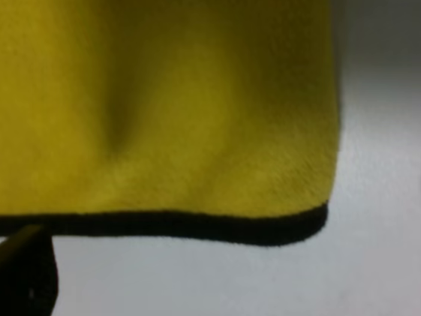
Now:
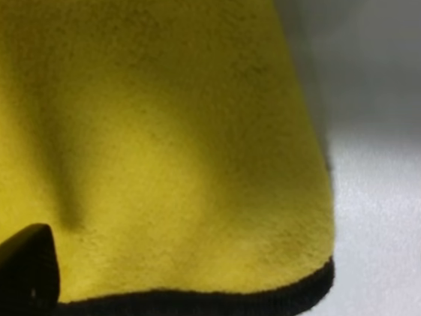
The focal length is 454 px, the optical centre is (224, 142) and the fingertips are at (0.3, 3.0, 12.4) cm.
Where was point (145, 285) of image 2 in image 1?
[158, 205]
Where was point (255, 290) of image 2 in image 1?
[261, 215]
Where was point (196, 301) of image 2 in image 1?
[204, 224]
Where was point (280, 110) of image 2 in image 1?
[313, 61]
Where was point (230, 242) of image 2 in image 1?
[247, 171]
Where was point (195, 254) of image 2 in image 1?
[211, 180]
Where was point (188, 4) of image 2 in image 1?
out of view
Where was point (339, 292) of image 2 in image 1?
[330, 233]
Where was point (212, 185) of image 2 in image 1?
[239, 119]
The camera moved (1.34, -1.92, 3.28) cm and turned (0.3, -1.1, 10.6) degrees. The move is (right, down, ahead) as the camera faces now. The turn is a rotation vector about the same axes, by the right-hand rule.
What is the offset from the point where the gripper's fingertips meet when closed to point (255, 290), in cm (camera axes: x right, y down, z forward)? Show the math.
Same point in image 1: (261, 215)
Lens distortion: small
With the camera's turn undone = (261, 215) rotated by (-0.3, 1.1, -10.6) degrees = (283, 209)
Disparity in y = 209 - 290 = -81 px
Pixels from centre = 209 - 142 = 67 px
Depth = (focal length · move down - pixels from centre · move ahead) / disparity = (454 · (-1.92) - 67 · 3.28) / (-81) = (-871.68 - 219.76) / (-81) = -1091.44 / (-81) = 13.5 cm
Right of the camera = (x - centre x) · depth / focal length = (255 - 224) · 13.5 / 454 = 0.9 cm
Down from the camera = (y - centre y) · depth / focal length = (290 - 142) · 13.5 / 454 = 4.4 cm
From the fingertips = (right, down, depth) - fingertips = (0.9, 4.4, 13.5) - (0.3, 3.0, 12.4) = (0.6, 1.4, 1.1) cm
Is that point where the fingertips would close? maybe
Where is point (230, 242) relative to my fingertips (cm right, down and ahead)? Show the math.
Same point in image 1: (247, 171)
Lens distortion: small
With the camera's turn undone = (247, 171) rotated by (-0.3, 1.1, -10.6) degrees = (261, 168)
Disparity in y = 168 - 242 = -74 px
Pixels from centre = 168 - 142 = 26 px
Depth = (focal length · move down - pixels from centre · move ahead) / disparity = (454 · (-1.92) - 26 · 3.28) / (-74) = (-871.68 - 85.28) / (-74) = -956.96 / (-74) = 12.9 cm
Right of the camera = (x - centre x) · depth / focal length = (230 - 224) · 12.9 / 454 = 0.2 cm
Down from the camera = (y - centre y) · depth / focal length = (242 - 142) · 12.9 / 454 = 2.8 cm
From the fingertips = (right, down, depth) - fingertips = (0.2, 2.8, 12.9) - (0.3, 3.0, 12.4) = (-0.1, -0.2, 0.5) cm
Is that point where the fingertips would close? maybe
